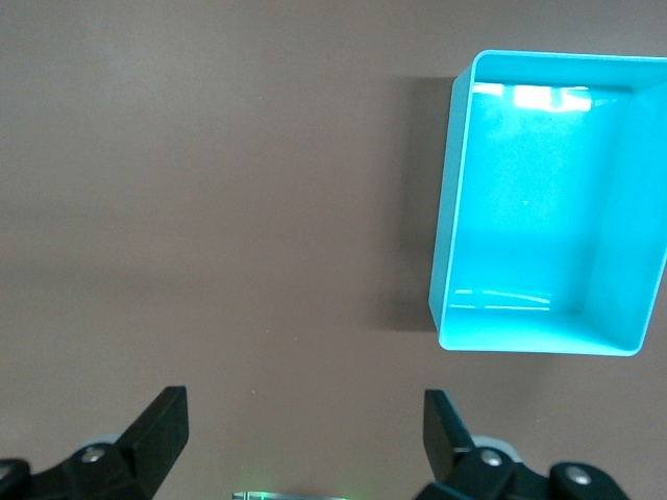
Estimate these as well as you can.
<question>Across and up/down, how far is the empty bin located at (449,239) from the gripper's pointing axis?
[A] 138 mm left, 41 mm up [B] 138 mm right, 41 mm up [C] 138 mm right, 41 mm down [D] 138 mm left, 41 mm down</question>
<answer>B</answer>
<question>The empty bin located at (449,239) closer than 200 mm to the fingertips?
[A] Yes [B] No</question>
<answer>B</answer>
